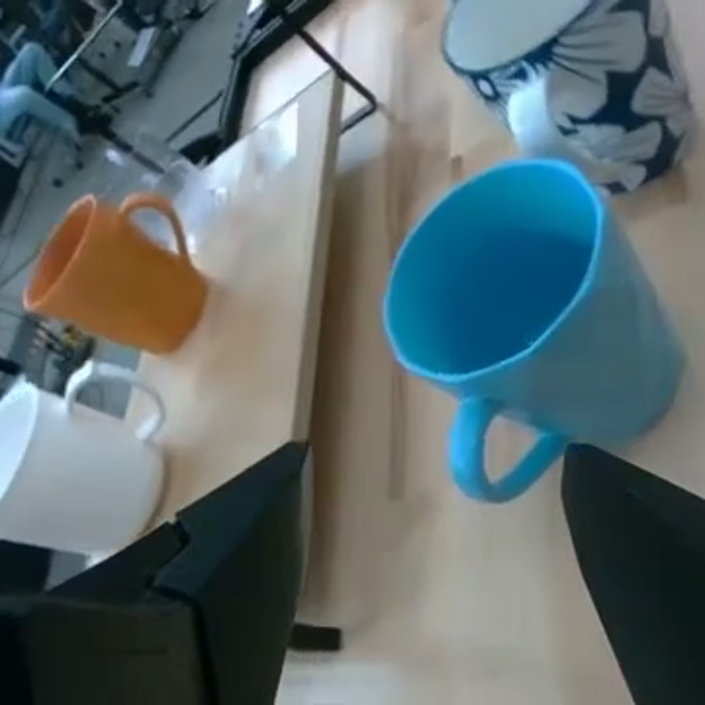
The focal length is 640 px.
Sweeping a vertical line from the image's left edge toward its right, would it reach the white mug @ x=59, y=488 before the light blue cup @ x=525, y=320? yes
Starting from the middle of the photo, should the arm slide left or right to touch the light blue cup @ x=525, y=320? right
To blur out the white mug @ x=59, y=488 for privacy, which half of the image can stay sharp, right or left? right
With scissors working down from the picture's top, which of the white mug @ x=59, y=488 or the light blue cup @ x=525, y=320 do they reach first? the light blue cup
